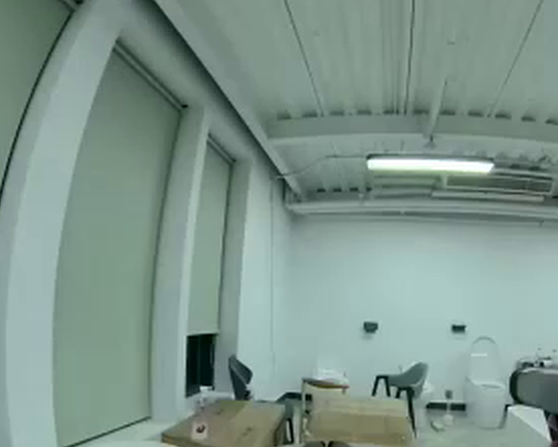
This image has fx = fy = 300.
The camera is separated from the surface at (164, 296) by 77.4 in.
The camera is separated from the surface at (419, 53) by 79.1 in.
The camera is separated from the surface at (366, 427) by 52.7 in.
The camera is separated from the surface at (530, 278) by 130.5 in.
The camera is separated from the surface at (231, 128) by 109.1 in.
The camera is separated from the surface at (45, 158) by 46.1 in.
